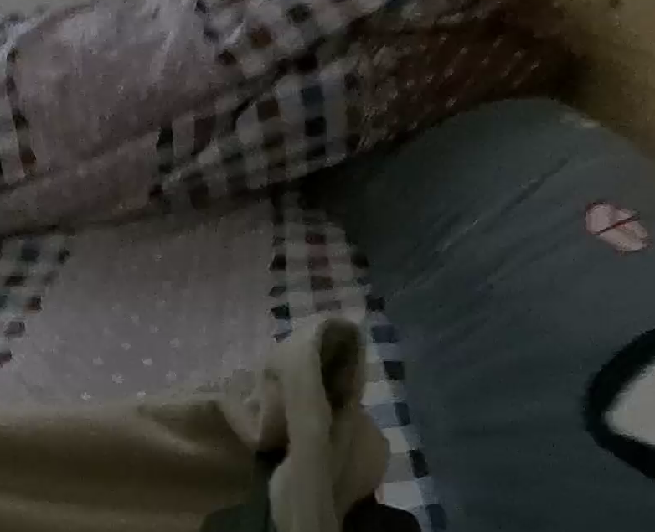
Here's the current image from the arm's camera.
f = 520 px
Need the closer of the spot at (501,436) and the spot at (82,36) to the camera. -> the spot at (501,436)
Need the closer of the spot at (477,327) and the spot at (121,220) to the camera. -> the spot at (477,327)
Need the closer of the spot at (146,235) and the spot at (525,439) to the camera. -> the spot at (525,439)
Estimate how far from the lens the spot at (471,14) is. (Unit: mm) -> 533mm
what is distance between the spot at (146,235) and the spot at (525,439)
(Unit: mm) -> 487mm
